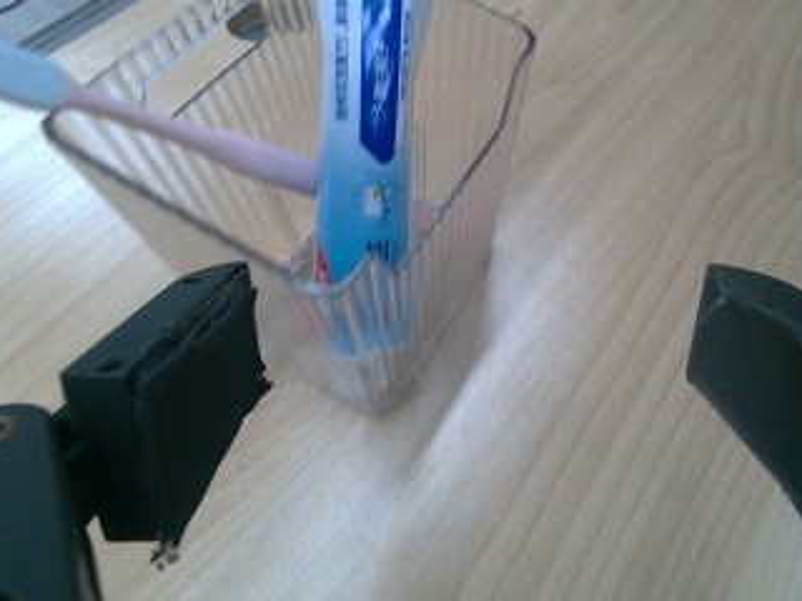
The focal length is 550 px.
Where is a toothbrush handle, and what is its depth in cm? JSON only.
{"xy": [244, 154], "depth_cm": 18.1}
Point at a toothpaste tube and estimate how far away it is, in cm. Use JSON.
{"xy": [372, 28], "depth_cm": 14.7}
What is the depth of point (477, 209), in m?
0.20
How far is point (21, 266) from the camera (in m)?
0.25
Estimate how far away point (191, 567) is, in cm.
18.9
